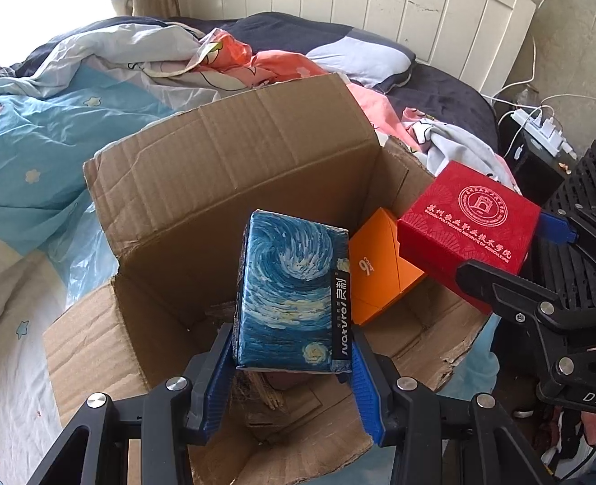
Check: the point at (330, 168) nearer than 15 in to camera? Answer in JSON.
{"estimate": true}

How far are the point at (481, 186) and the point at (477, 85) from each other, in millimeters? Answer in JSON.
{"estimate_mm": 952}

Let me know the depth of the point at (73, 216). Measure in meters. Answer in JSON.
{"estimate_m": 0.338}

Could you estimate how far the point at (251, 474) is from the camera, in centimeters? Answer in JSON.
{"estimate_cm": 12.0}

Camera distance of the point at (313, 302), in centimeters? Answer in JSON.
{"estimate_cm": 10.3}

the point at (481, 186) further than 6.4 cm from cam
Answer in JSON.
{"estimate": true}

